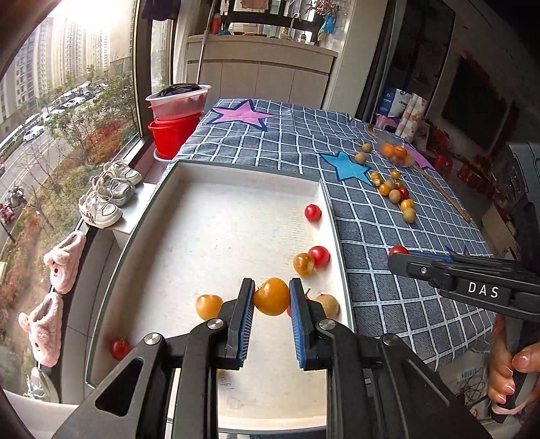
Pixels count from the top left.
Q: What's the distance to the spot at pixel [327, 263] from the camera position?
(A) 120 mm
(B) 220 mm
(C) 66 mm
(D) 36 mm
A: (B) 220 mm
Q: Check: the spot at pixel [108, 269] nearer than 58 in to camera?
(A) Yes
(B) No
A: (A) Yes
